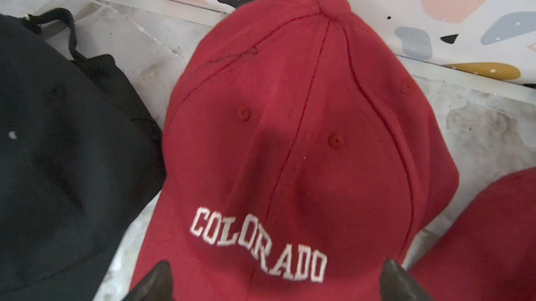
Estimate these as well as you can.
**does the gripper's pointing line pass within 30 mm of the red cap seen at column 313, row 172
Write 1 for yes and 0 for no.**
1

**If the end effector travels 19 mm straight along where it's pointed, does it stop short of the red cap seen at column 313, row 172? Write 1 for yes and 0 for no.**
1

